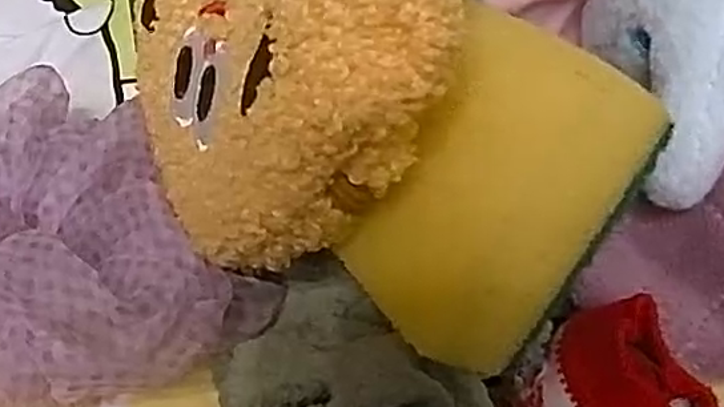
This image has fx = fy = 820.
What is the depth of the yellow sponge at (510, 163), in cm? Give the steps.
Physical size ≈ 6.5 cm
Edge pixels: (407, 340), (578, 48)
Apparent size = √((578 − 407)² + (340 − 48)²) = 338 px
Depth = focal length × physical size ÷ apparent size = 820 × 6.5 ÷ 338 = 15.8 cm
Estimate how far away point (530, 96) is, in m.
0.146
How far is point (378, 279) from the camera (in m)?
0.157
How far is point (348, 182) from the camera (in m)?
0.145
